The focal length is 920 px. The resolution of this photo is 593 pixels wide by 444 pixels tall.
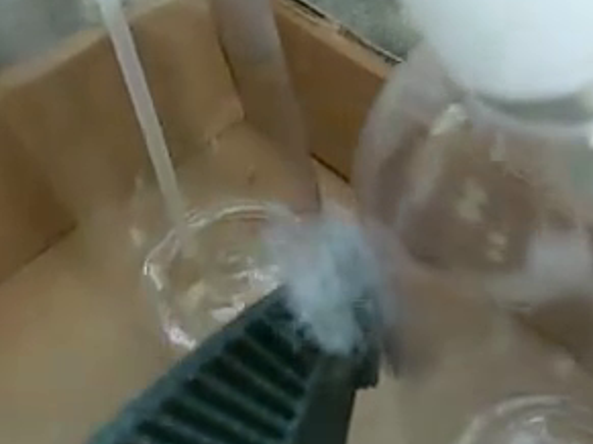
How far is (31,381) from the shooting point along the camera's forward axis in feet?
0.610

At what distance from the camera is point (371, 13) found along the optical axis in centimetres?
23.2

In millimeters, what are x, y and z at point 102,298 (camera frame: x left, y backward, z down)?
(38, -194, 15)

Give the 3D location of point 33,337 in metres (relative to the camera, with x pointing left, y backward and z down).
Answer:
(0.051, -0.191, 0.022)

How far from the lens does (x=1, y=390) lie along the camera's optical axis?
0.186 meters

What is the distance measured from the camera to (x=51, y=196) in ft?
0.644

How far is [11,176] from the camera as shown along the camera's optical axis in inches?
7.36

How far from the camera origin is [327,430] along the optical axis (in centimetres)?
10.9

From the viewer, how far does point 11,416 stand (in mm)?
182

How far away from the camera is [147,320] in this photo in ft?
0.620

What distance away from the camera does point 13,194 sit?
0.190 meters

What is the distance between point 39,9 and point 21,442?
90mm

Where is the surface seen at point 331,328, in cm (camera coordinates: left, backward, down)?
(-0.4, -11.1, 1.3)

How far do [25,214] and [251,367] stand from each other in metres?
0.104
